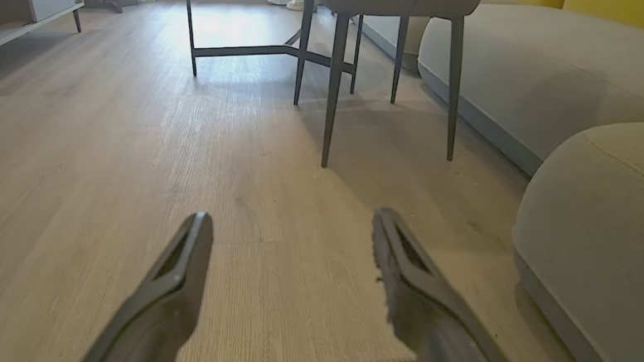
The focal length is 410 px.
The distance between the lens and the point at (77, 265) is 78.9 cm.
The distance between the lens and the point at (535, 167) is 108.8 cm.
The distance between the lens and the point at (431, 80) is 166.0 cm.
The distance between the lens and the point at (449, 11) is 101.0 cm.
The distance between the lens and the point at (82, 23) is 263.2 cm.
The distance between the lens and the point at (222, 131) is 132.7 cm.
